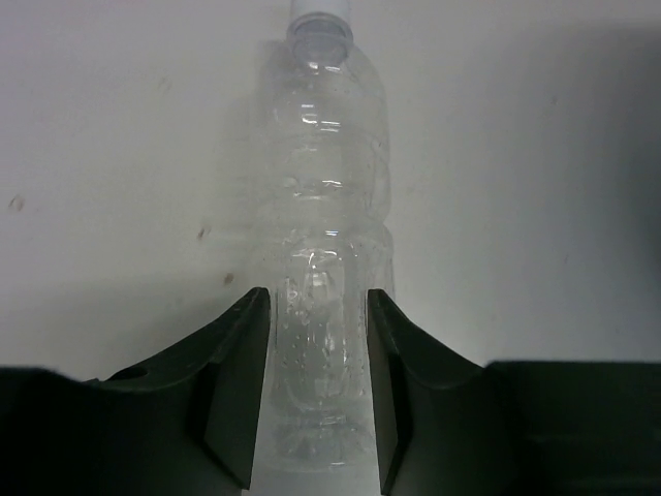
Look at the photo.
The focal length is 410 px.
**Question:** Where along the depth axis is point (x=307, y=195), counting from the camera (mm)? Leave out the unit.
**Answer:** 176

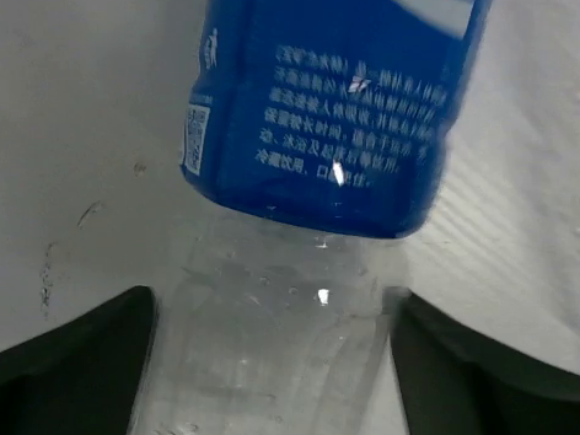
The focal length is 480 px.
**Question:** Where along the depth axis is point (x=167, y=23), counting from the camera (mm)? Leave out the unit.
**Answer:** 140

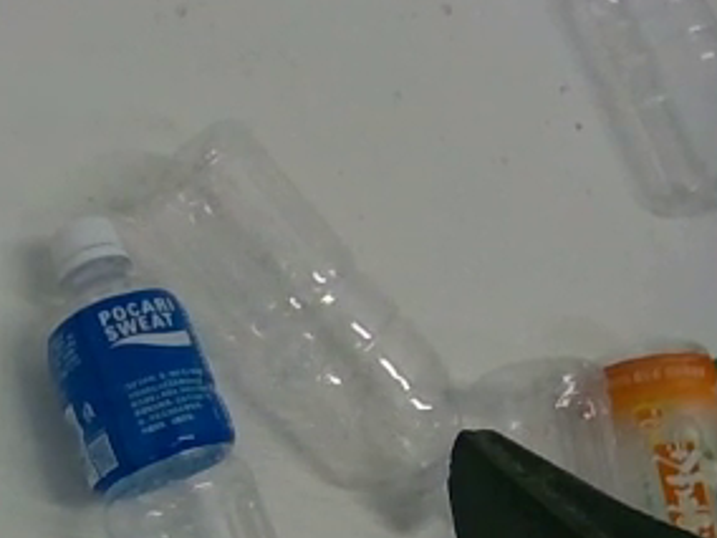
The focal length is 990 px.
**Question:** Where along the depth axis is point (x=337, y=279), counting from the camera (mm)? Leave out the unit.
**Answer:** 500

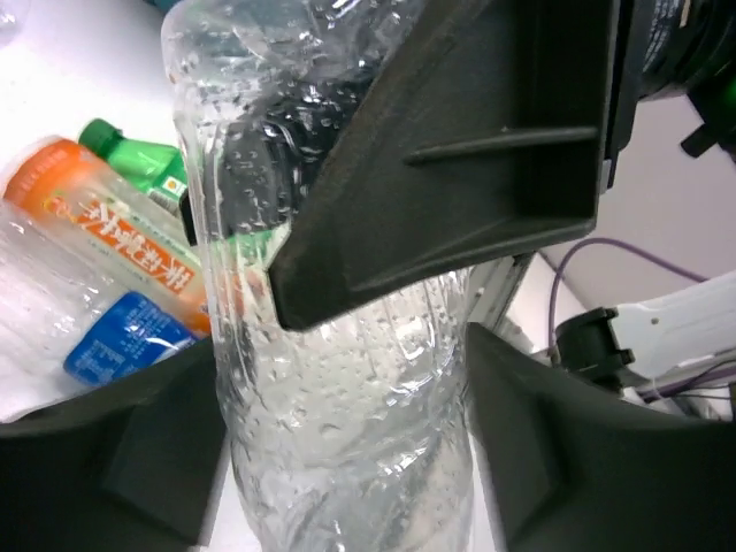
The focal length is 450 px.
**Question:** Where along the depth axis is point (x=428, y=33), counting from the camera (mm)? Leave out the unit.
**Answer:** 77

